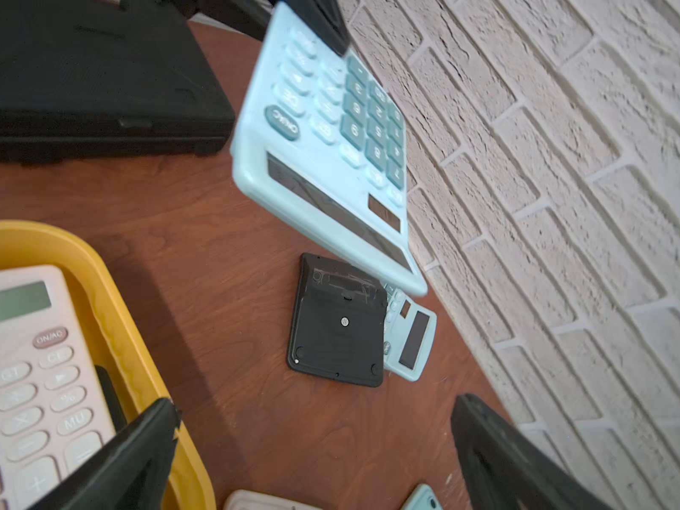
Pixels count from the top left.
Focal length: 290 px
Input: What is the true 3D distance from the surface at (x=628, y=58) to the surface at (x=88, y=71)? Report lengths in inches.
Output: about 23 inches
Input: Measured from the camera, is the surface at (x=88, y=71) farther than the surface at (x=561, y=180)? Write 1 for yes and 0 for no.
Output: 0
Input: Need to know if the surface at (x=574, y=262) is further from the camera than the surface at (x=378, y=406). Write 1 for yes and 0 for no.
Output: 1
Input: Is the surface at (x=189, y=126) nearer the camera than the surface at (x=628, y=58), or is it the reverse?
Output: the surface at (x=189, y=126)
